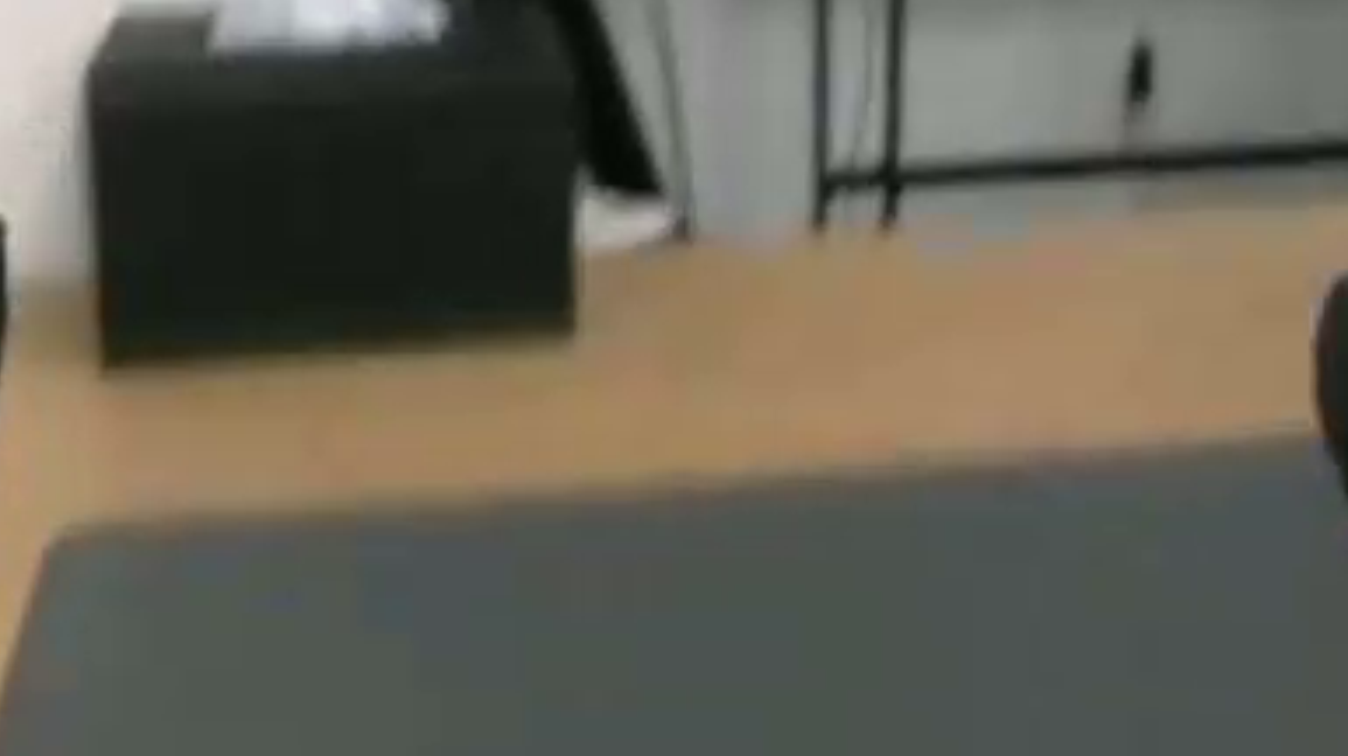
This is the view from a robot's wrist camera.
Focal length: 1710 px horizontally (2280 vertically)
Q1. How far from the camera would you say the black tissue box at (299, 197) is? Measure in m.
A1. 0.693 metres

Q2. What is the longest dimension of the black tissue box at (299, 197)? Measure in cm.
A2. 19.5 centimetres

